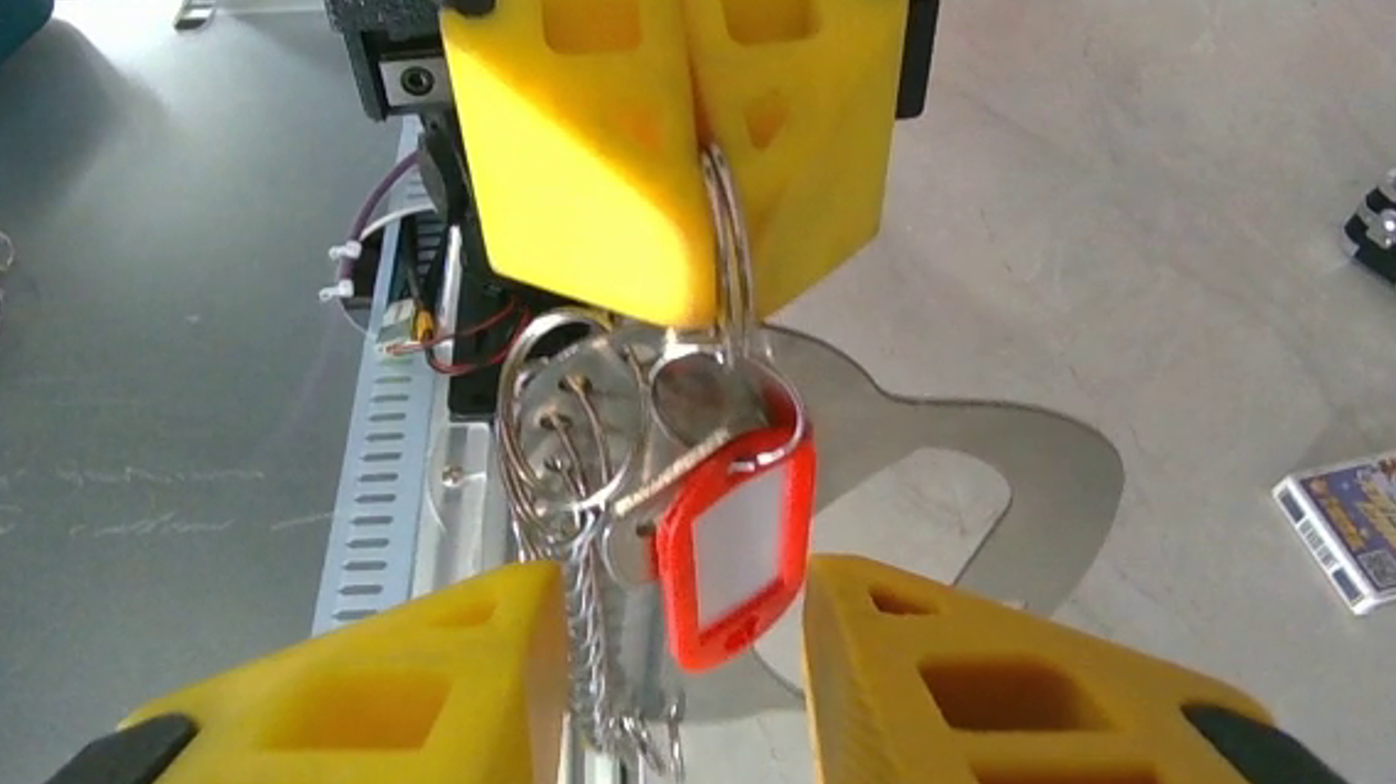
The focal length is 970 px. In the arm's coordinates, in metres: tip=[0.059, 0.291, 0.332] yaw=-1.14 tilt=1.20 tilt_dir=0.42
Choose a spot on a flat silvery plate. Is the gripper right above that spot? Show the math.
Flat silvery plate: pixel (1028, 487)
Spot straight below the gripper: below the picture
Offset right in the picture ~ 0.173 m
Offset up in the picture ~ 0.185 m
Picture right, in the arm's axes = (cos(yaw), sin(yaw)) = (cos(-1.14), sin(-1.14)) = (0.418, -0.909)
Picture up, in the arm's axes = (-sin(yaw), cos(yaw)) = (0.909, 0.418)
Move = offset right * picture right + offset up * picture up = 0.173 * (0.418, -0.909) + 0.185 * (0.909, 0.418) = (0.240, -0.080) m
Target = tip + move = (0.059, 0.291) + (0.240, -0.080) = (0.299, 0.211) m
Length of the move = sqrt(0.240**2 + (-0.080)**2) = 0.253 m
Lined up (within 0.02 m)? 0.253 >= 0.02, so no
